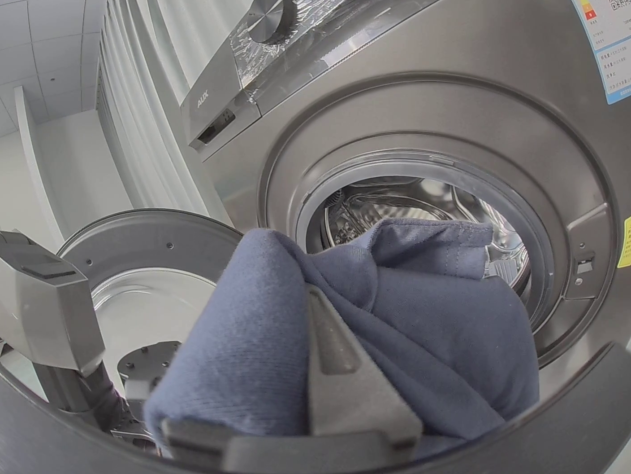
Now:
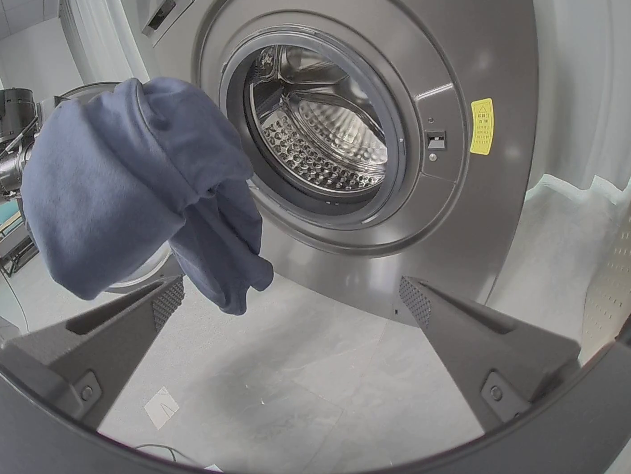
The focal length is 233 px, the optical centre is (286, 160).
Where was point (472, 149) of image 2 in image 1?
[619, 264]
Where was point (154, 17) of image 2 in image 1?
[206, 130]
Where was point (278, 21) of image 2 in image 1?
[388, 144]
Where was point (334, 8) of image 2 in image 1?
[473, 128]
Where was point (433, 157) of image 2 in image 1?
[579, 281]
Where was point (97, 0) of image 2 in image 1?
[135, 99]
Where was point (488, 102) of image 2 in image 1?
out of view
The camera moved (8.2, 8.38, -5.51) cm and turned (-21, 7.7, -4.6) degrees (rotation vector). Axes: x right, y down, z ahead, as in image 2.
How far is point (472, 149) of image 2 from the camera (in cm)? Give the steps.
Same point in image 1: (619, 264)
Lens distortion: too large to triangulate
Depth by eye ≈ 19.1 cm
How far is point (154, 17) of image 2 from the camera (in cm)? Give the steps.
Same point in image 1: (206, 130)
Lens distortion: too large to triangulate
Depth by eye ≈ 36.4 cm
